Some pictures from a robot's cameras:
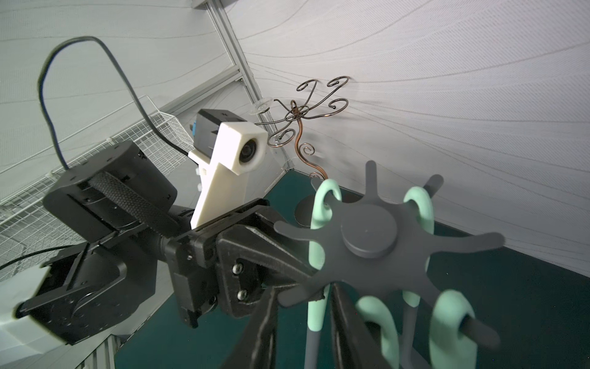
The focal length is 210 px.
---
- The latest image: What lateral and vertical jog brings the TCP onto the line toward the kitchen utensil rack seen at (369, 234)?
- right: 36mm; up: 14mm
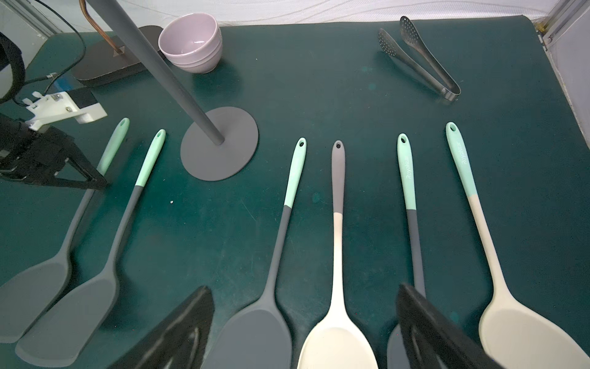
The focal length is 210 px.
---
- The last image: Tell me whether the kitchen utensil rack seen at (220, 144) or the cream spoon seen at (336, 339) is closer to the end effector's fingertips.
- the cream spoon
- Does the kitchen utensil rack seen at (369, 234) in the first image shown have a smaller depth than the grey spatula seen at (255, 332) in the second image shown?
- yep
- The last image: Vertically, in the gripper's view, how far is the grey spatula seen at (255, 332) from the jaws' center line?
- down: 160mm
